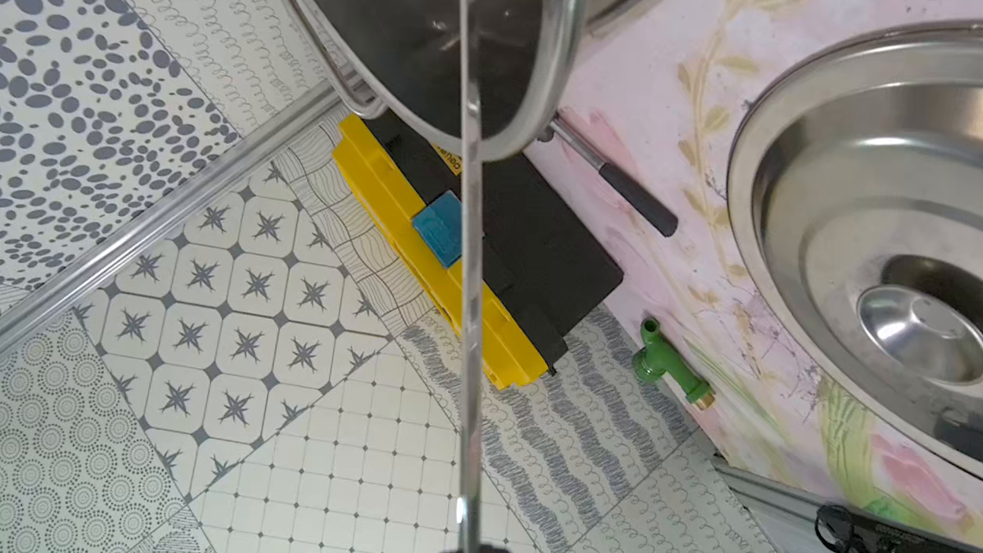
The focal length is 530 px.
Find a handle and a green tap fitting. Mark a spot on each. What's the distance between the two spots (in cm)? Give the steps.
Handle: at (620, 181), depth ≈ 45.8 cm
Green tap fitting: at (657, 358), depth ≈ 60.8 cm
Difference in the image plane ≈ 18.6 cm
Depth difference = 60.8 - 45.8 = 15.0 cm
Total distance = √(difference in the image plane² + depth difference²) = √(18.6² + 15.0²) = 23.9 cm
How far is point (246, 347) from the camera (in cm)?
75.0
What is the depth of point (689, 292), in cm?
49.6
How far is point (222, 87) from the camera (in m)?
0.661
